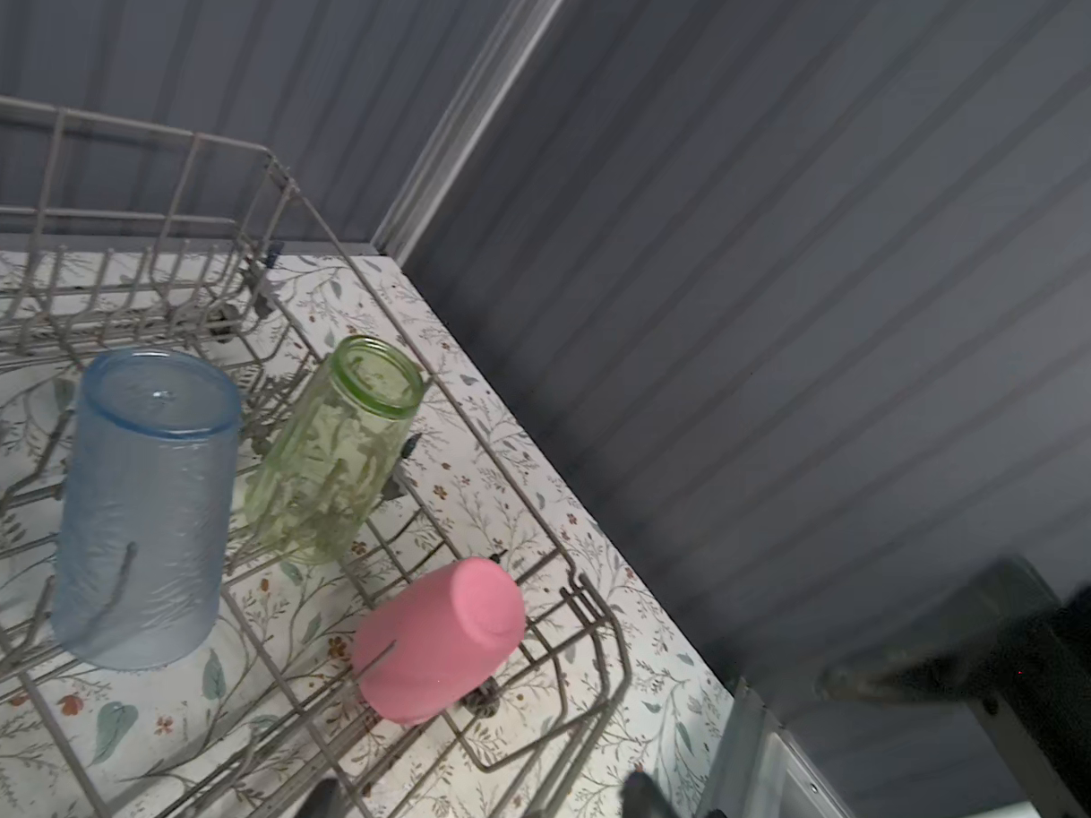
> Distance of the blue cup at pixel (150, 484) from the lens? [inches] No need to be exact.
That's 10 in.
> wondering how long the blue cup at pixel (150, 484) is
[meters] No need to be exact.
Estimated 0.15 m.
